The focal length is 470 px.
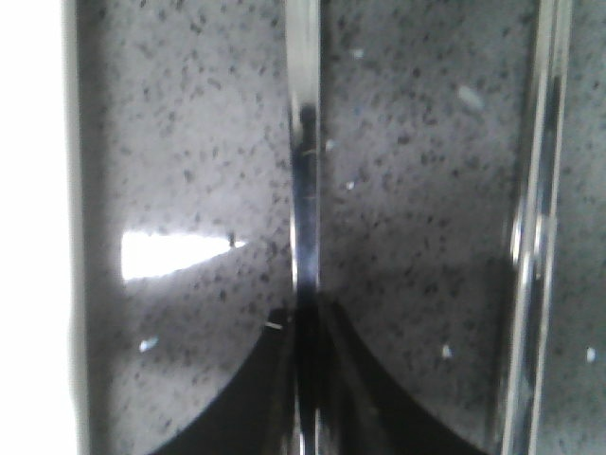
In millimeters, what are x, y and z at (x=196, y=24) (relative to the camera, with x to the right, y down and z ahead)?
(-25, -47, 115)

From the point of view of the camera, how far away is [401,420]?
0.068 meters

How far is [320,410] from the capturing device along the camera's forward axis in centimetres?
11.0

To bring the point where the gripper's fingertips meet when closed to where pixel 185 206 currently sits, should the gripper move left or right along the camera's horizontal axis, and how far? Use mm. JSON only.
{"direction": "left", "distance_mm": 33}

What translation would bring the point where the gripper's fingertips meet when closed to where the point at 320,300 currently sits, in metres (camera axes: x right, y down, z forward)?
(0.002, -0.010, 0.008)

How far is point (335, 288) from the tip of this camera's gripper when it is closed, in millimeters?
16

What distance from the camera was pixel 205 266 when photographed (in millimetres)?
124

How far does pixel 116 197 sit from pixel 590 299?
0.127 metres

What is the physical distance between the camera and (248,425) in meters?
0.068

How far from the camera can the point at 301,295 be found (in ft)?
0.410

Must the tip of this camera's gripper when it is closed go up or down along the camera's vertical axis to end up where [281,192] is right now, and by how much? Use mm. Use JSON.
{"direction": "up", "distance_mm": 38}

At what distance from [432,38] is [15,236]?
117 mm

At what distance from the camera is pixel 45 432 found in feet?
0.426

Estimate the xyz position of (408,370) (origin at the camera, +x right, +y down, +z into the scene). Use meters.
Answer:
(0.030, 0.042, 0.128)

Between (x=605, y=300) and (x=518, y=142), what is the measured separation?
1.92 inches

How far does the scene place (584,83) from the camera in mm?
117

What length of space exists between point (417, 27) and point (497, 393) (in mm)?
99

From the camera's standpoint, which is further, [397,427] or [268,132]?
[268,132]

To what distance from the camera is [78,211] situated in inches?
4.65

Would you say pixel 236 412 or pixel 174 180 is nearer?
pixel 236 412

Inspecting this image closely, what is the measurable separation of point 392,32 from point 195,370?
0.335 ft

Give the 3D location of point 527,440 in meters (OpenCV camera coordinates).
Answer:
(0.063, 0.062, 0.130)

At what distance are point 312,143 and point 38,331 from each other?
0.088 meters

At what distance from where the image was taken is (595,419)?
130 millimetres

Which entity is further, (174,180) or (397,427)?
(174,180)
